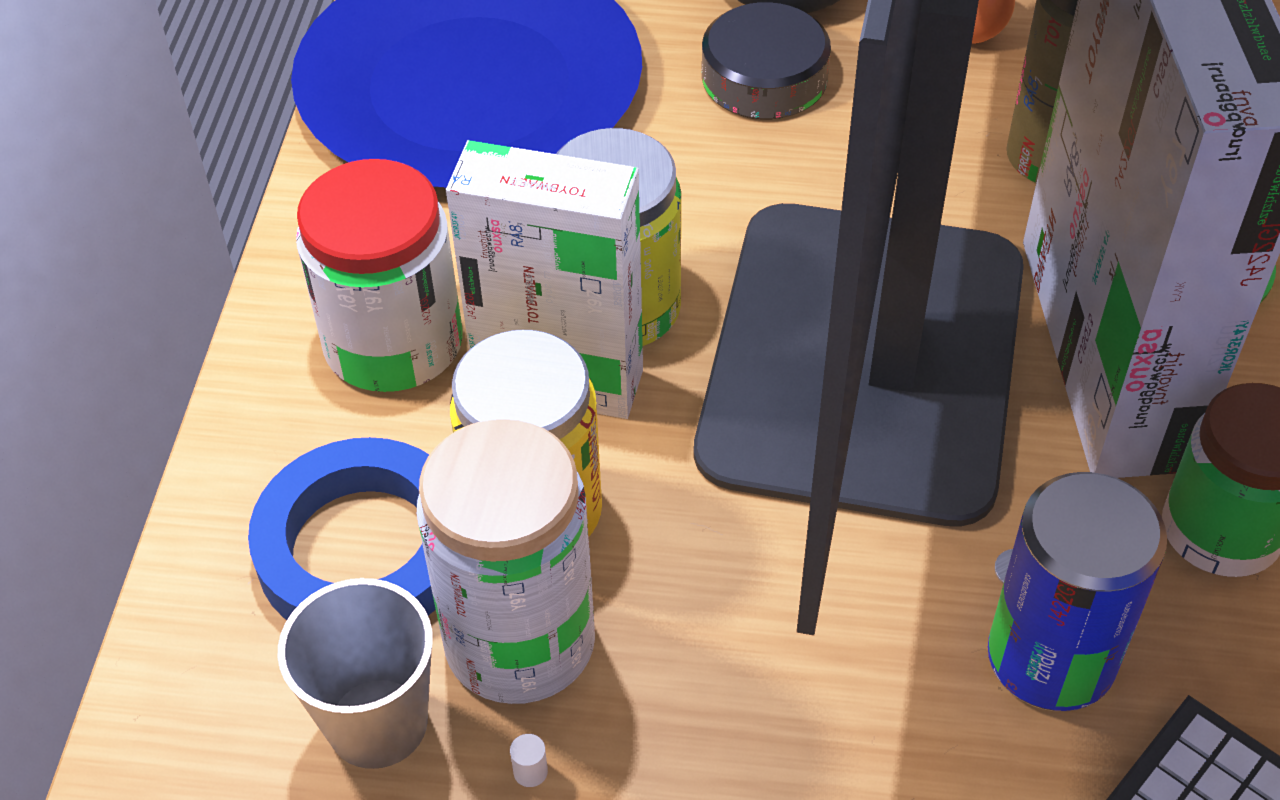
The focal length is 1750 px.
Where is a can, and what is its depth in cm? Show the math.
Position in the image: (765, 60)
Endpoints: (702, 60), (829, 60)
Size in pixels = 829 − 702 = 127 px
True size ≈ 8.3 cm
Distance = focal length × true size ÷ size in pixels = 1750 × 8.3 ÷ 127 = 114.4 cm
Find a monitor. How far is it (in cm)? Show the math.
Position in the image: (906, 391)
Endpoints: (729, 299), (1015, 331)
Size in pixels = √((1015 − 729)² + (331 − 299)²) = 288 px
True size ≈ 16.9 cm
Distance = focal length × true size ÷ size in pixels = 1750 × 16.9 ÷ 288 = 102.7 cm
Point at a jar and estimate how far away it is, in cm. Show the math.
Position in the image: (508, 559)
Endpoints: (427, 567), (589, 555)
Size in pixels = √((589 − 427)² + (567 − 555)²) = 162 px
True size ≈ 7.6 cm
Distance = focal length × true size ÷ size in pixels = 1750 × 7.6 ÷ 162 = 82.1 cm
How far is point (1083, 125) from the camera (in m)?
0.940
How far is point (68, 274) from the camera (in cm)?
140.2
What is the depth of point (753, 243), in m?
1.072
